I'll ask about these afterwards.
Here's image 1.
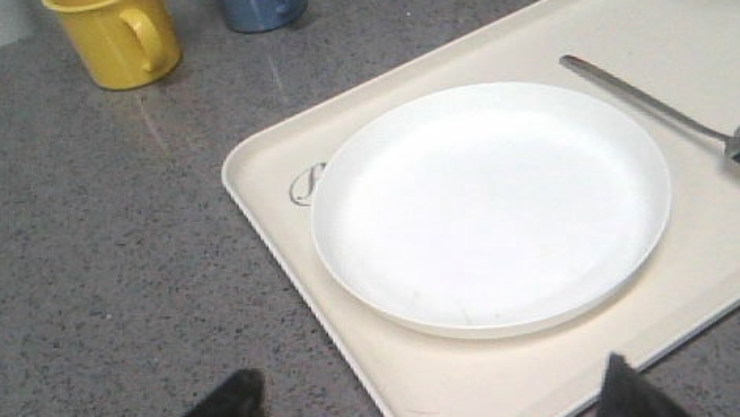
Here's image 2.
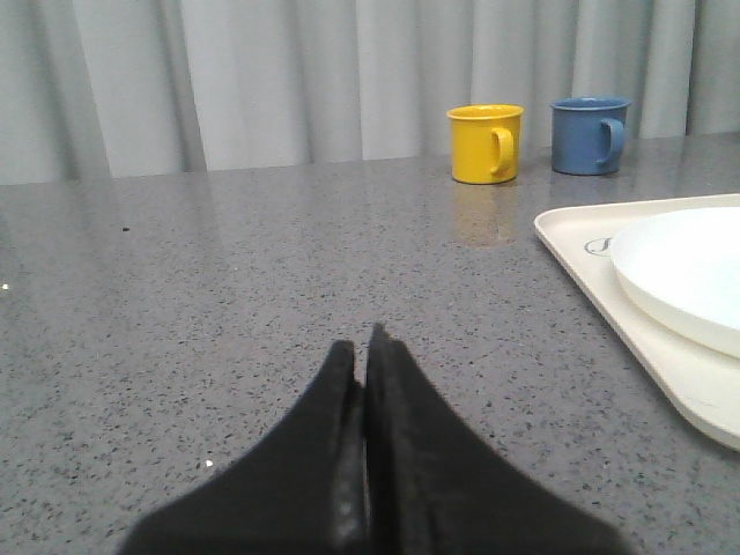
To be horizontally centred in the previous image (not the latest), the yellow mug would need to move right.
